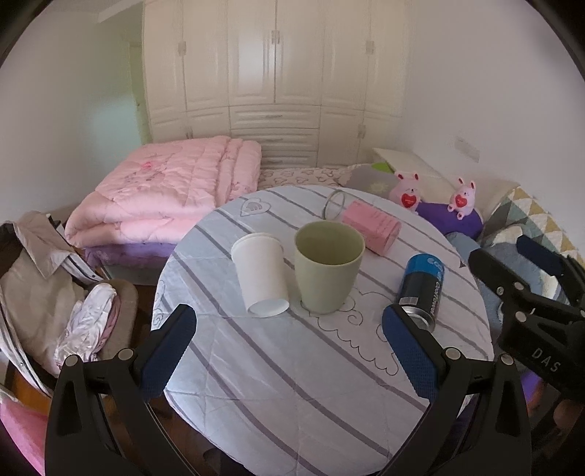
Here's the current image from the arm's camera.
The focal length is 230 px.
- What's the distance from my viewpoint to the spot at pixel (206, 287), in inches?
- 12.0 inches.
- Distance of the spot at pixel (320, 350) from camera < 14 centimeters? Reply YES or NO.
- NO.
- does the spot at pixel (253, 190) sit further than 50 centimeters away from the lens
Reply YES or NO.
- YES.
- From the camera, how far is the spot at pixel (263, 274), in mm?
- 263 millimeters.
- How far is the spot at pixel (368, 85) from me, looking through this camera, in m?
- 1.535 meters.
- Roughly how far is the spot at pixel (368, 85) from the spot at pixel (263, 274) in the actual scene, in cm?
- 202.1 centimeters.
